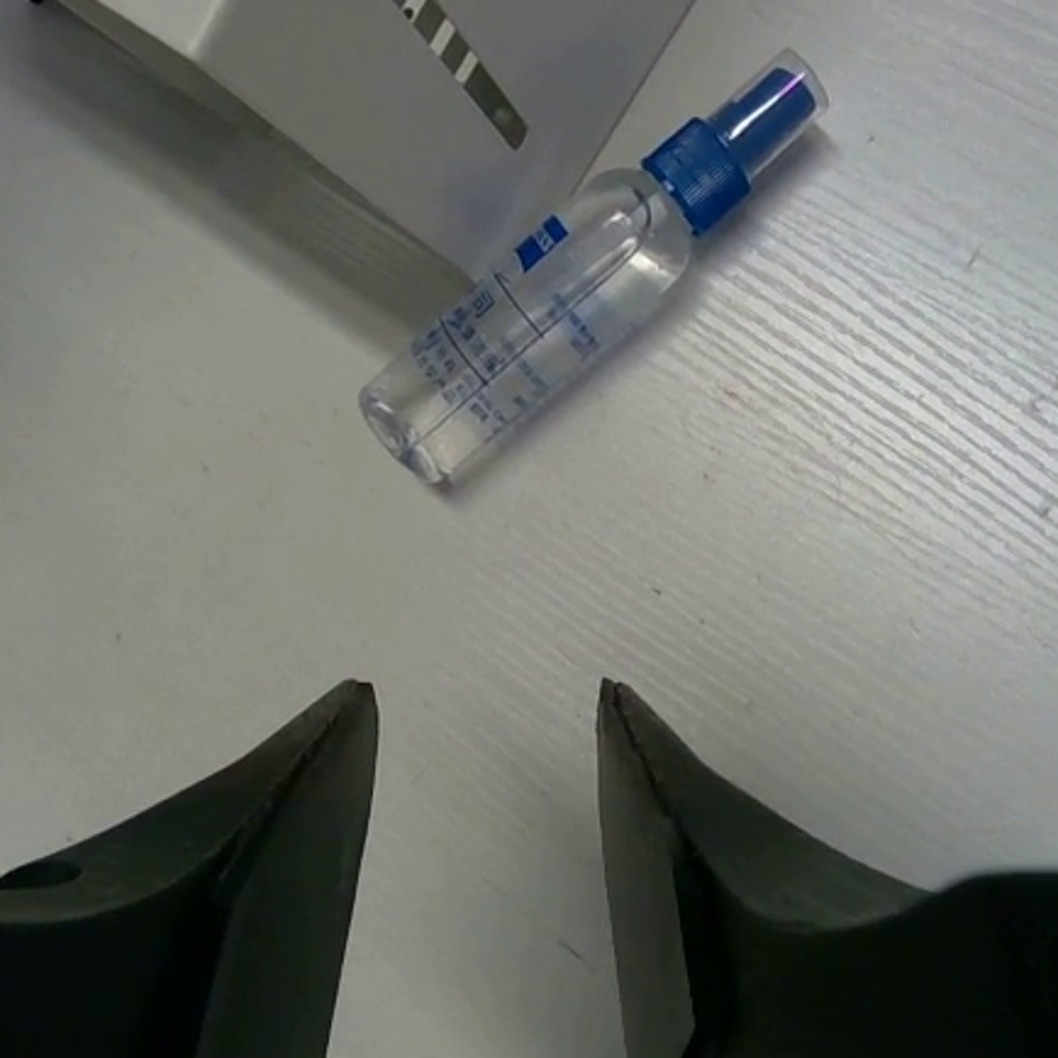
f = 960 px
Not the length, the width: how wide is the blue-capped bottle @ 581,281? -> approx. 1.3 inches
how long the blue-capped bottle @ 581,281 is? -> approx. 5.1 inches
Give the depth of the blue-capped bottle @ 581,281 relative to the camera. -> approx. 8.9 inches
